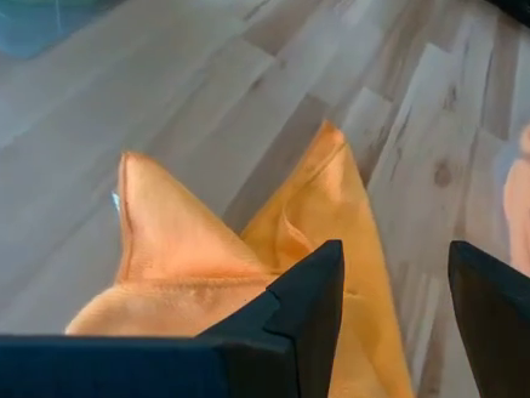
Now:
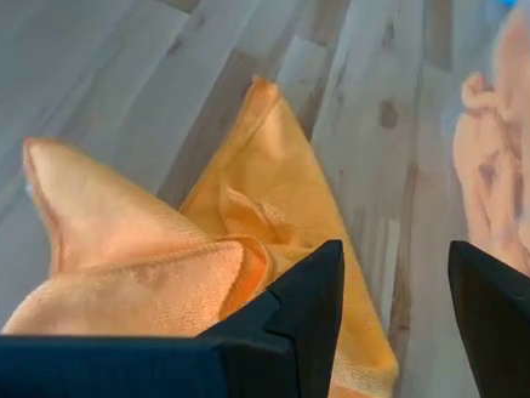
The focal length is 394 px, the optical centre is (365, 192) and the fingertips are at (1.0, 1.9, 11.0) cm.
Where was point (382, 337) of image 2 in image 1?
[411, 397]
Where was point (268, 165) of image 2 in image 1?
[325, 206]
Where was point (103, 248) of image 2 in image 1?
[169, 261]
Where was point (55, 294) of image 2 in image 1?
[119, 300]
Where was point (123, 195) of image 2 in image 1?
[195, 216]
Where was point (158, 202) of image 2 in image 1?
[223, 226]
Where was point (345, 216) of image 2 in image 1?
[390, 267]
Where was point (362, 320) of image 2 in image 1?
[393, 378]
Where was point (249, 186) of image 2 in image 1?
[304, 223]
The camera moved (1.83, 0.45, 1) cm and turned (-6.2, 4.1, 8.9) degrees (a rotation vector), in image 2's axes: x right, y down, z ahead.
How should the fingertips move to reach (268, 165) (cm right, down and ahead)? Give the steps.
Match in image 1: (325, 206)
Lens distortion: small
With the camera's turn undone = (325, 206) rotated by (6.2, -4.1, -8.9) degrees = (296, 172)
Parallax in x = 296 − 268 = 28 px
Pixels from centre = 296 − 365 = -69 px
Depth = (focal length × move right − pixels from centre × move ahead) / parallax = (394 × 1.83 − (-69) × 1) / 28 = (721.02 − (-69)) / 28 = 790.02 / 28 = 28.2 cm
Right of the camera = (x − centre x) × depth / focal length = (268 − 365) × 28.2 / 394 = -6.9 cm
Down from the camera = (y − centre y) × depth / focal length = (165 − 192) × 28.2 / 394 = -1.9 cm
Offset = (right, down, depth) − fingertips = (-6.9, -1.9, 28.2) − (1.0, 1.9, 11.0) = (-7.9, -3.8, 17.2) cm
Between the fingers? no
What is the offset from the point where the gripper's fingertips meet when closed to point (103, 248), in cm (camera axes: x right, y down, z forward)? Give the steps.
Match in image 1: (169, 261)
Lens distortion: small
With the camera's turn undone = (169, 261) rotated by (6.2, -4.1, -8.9) degrees = (147, 252)
Parallax in x = 147 − 103 = 44 px
Pixels from centre = 147 − 365 = -218 px
Depth = (focal length × move right − pixels from centre × move ahead) / parallax = (394 × 1.83 − (-218) × 1) / 44 = (721.02 − (-218)) / 44 = 939.02 / 44 = 21.3 cm
Right of the camera = (x − centre x) × depth / focal length = (103 − 365) × 21.3 / 394 = -14.2 cm
Down from the camera = (y − centre y) × depth / focal length = (248 − 192) × 21.3 / 394 = 3.0 cm
Offset = (right, down, depth) − fingertips = (-14.2, 3.0, 21.3) − (1.0, 1.9, 11.0) = (-15.2, 1.1, 10.3) cm
Between the fingers? no
